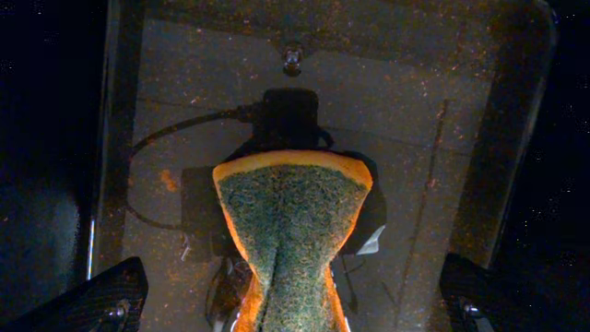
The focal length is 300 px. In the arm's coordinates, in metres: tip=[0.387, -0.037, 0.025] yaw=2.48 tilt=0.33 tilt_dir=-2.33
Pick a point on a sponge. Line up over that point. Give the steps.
Sponge: pixel (290, 230)
Where the gripper would land: (293, 266)
Gap right in the image ≈ -0.001 m
Gap up in the image ≈ 0.012 m
Image right, in the arm's axes = (cos(yaw), sin(yaw)) = (cos(2.48), sin(2.48)) = (-0.789, 0.614)
Image up, in the arm's axes = (-sin(yaw), cos(yaw)) = (-0.614, -0.789)
Move = gap right * image right + gap up * image up = -0.001 * (-0.789, 0.614) + 0.012 * (-0.614, -0.789) = (-0.007, -0.010) m
New position = tip + move = (0.387, -0.037) + (-0.007, -0.010) = (0.380, -0.047) m
Length of the move = sqrt((-0.007)^2 + (-0.010)^2) = 0.012 m
Lined up to begin with (within 0.02 m)? 0.012 < 0.02, so yes
